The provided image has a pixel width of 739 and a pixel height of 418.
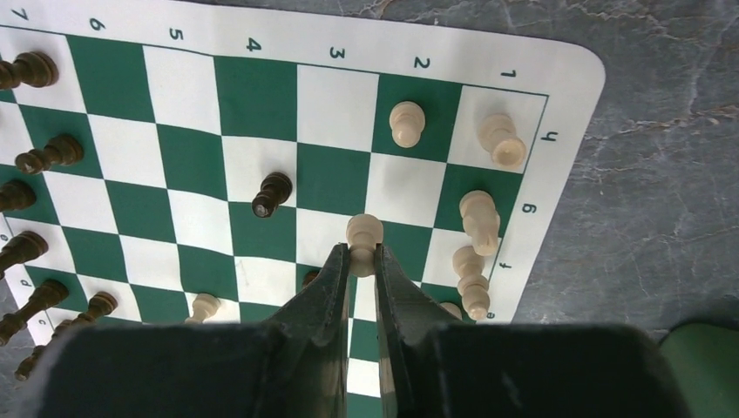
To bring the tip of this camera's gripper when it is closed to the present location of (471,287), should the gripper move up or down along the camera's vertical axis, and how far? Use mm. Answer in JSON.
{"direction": "down", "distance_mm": 20}

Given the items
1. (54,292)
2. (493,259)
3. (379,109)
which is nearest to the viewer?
(379,109)

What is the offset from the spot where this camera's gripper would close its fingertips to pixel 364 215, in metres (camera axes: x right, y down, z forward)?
(0.001, -0.015, 0.008)

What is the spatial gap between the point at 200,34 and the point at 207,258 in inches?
4.93

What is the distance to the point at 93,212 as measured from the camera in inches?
8.67

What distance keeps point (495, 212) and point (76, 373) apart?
0.163m

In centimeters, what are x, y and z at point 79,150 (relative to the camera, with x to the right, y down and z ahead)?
(-15.4, -3.2, 19.9)

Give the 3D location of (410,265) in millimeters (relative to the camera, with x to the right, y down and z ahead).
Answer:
(24, 31, 213)

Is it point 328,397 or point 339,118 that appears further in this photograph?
point 339,118

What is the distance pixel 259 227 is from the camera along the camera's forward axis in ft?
0.694

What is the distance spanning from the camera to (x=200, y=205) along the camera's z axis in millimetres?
209

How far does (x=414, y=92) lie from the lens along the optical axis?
0.551ft

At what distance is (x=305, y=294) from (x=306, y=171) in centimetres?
10.7

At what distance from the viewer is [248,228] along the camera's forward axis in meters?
0.213

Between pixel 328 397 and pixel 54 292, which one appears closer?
pixel 328 397

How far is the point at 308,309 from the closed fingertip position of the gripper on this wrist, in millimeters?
66

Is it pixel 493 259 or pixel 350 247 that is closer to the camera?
pixel 350 247

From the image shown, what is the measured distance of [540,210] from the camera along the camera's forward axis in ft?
0.617

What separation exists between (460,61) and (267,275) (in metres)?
0.159

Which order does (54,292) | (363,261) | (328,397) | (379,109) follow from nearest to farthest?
1. (328,397)
2. (363,261)
3. (379,109)
4. (54,292)

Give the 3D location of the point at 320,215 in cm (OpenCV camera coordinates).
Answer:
(-2.6, 0.3, 20.4)

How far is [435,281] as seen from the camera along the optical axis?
21.6 centimetres

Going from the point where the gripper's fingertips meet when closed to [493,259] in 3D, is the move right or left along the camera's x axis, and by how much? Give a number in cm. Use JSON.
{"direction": "right", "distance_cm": 7.1}

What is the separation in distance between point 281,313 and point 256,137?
4.90 inches

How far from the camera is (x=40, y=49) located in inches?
6.98

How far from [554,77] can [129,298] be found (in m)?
0.282

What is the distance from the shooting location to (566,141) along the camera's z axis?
0.171 metres
